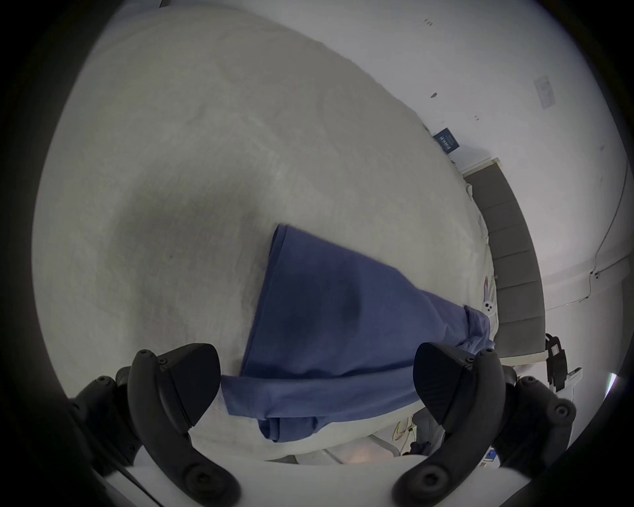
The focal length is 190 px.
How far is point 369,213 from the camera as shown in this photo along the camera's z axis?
0.685 ft

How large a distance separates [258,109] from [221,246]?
0.15 metres

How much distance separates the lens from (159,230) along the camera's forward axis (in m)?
0.09

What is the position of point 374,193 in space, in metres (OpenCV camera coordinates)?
(0.073, -0.079, 0.227)

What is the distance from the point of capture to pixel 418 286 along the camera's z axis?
9.48 inches

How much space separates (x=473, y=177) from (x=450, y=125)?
1.227 ft

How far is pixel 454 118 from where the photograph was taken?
2.258ft

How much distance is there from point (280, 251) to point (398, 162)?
0.30m

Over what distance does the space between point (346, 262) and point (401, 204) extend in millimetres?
168

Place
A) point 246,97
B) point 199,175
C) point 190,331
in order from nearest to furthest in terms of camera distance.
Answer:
1. point 190,331
2. point 199,175
3. point 246,97

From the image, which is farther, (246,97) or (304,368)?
(246,97)

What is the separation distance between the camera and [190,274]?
97 millimetres

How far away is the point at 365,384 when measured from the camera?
139mm

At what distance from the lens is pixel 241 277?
0.380ft

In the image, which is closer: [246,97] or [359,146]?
[246,97]

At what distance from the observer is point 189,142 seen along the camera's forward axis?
0.11 m

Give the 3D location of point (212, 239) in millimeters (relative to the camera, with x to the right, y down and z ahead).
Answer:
(-69, -10, 110)

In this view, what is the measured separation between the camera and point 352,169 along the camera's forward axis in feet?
0.70

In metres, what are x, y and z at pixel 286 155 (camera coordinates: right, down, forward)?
(-0.030, -0.094, 0.161)

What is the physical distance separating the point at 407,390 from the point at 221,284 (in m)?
0.23

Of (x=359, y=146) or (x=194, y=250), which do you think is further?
(x=359, y=146)

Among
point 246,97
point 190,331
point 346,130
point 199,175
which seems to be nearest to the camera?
point 190,331

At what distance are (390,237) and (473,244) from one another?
1.851ft
